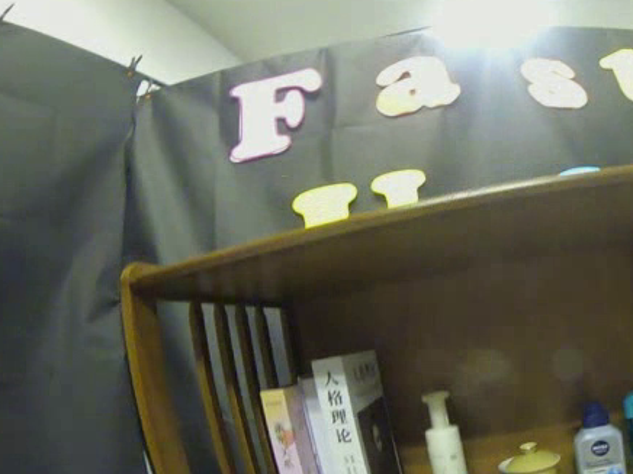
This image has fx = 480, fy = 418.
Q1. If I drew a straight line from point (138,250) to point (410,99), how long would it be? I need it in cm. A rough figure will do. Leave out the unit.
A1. 84

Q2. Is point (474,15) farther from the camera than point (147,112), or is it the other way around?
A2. point (474,15)

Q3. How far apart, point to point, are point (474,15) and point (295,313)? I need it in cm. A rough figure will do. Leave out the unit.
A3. 230

